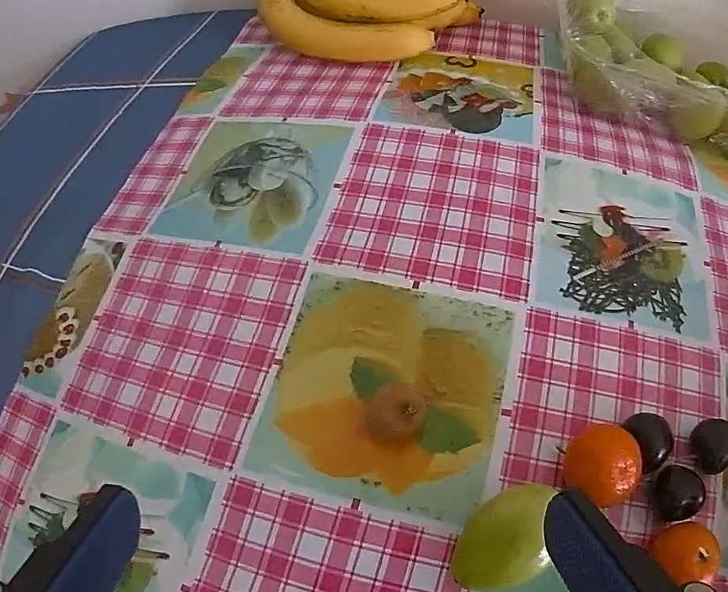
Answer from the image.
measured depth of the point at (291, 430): 22.6 centimetres
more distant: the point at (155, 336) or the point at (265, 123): the point at (265, 123)
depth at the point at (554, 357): 23.4 centimetres
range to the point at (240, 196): 31.0 centimetres
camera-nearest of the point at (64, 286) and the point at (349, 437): the point at (349, 437)
